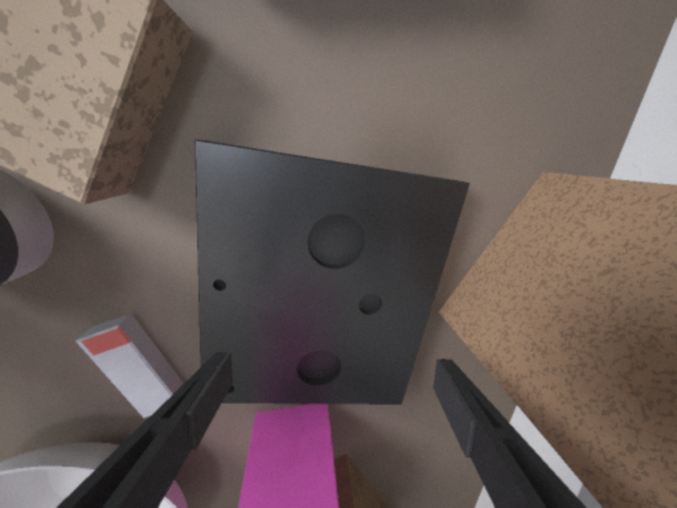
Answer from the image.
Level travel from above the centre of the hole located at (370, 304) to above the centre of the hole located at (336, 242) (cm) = 3.5
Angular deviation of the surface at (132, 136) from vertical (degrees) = 0
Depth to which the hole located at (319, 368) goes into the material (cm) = 0.5
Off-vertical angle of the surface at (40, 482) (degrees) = 58
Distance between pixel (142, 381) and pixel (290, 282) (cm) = 8.6
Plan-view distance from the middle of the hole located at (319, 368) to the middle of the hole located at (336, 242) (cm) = 6.7
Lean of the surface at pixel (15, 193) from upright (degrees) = 0
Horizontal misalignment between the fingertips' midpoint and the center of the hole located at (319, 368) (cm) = 3.5
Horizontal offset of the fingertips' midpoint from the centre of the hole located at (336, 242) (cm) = 3.2
